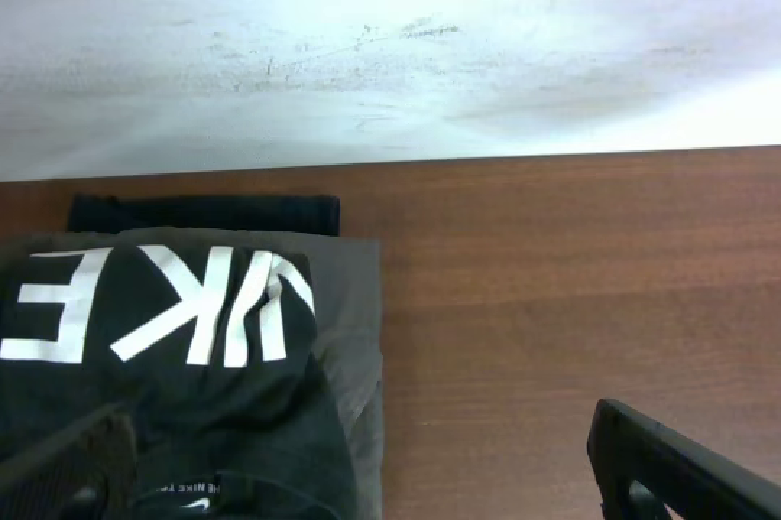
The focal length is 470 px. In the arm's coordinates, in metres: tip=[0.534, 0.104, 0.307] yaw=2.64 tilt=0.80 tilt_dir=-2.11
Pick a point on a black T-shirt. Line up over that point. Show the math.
Black T-shirt: at (164, 327)
Going straight down, the gripper lands at: (349, 427)
Offset right in the picture ≈ -0.114 m
Offset up in the picture ≈ 0.057 m
Picture right, in the arm's axes = (cos(yaw), sin(yaw)) = (cos(2.64), sin(2.64)) = (-0.877, 0.481)
Picture up, in the arm's axes = (-sin(yaw), cos(yaw)) = (-0.481, -0.877)
Move = offset right × picture right + offset up × picture up = -0.114 × (-0.877, 0.481) + 0.057 × (-0.481, -0.877) = (0.073, -0.105) m
Target = tip + move = (0.534, 0.104) + (0.073, -0.105) = (0.607, -0.001) m
Length of the move = √(0.073² + (-0.105)²) = 0.128 m
Lined up already (within 0.02 m)? 0.128 ≥ 0.02, so no
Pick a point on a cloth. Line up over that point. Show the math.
Cloth: at (227, 211)
Going straight down, the gripper lands at: (349, 427)
Offset right in the picture ≈ -0.115 m
Offset up in the picture ≈ 0.188 m
Picture right, in the arm's axes = (cos(yaw), sin(yaw)) = (cos(2.64), sin(2.64)) = (-0.877, 0.481)
Picture up, in the arm's axes = (-sin(yaw), cos(yaw)) = (-0.481, -0.877)
Move = offset right × picture right + offset up × picture up = -0.115 × (-0.877, 0.481) + 0.188 × (-0.481, -0.877) = (0.010, -0.220) m
Target = tip + move = (0.534, 0.104) + (0.010, -0.220) = (0.544, -0.116) m
Length of the move = √(0.010² + (-0.220)²) = 0.220 m
Lined up already (within 0.02 m)? 0.220 ≥ 0.02, so no
